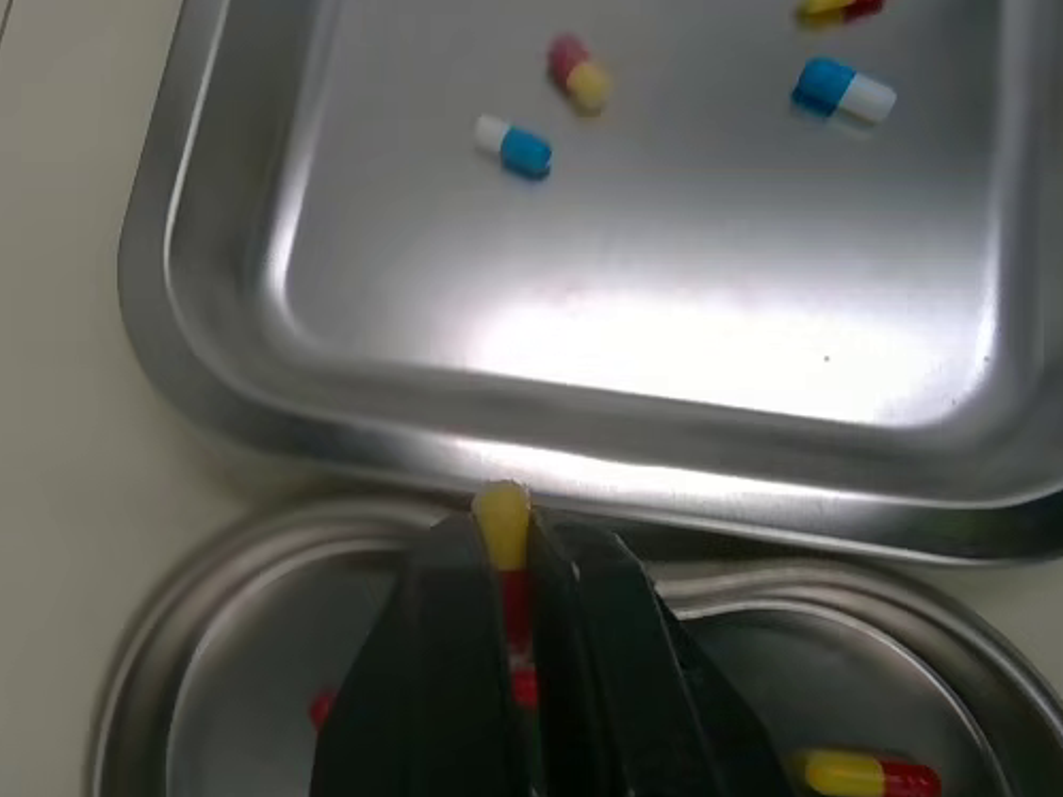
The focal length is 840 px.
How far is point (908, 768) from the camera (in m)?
0.15
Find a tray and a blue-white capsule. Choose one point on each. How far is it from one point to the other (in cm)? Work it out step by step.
Tray: at (763, 320), depth ≈ 17.8 cm
Blue-white capsule: at (829, 86), depth ≈ 18.6 cm
Difference in the image plane ≈ 5.7 cm
Depth difference = 18.6 - 17.8 = 0.8 cm
Straight-line distance = √(difference in the image plane² + depth difference²) = √(5.7² + 0.8²) = 5.8 cm
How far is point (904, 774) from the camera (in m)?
0.15
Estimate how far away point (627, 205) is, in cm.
18.8
